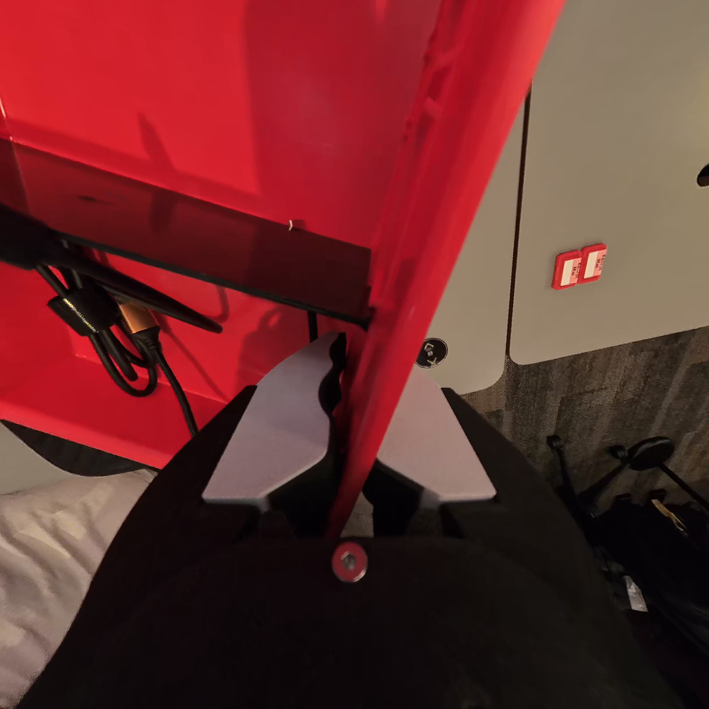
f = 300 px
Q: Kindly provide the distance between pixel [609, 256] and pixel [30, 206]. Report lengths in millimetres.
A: 408 mm
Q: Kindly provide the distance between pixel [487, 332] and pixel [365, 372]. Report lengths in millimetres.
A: 259 mm
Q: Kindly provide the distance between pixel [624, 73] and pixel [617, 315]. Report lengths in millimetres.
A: 217 mm
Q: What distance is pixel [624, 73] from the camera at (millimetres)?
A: 216 mm
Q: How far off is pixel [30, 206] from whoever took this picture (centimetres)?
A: 10.1 cm
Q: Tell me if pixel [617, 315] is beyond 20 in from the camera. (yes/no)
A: no
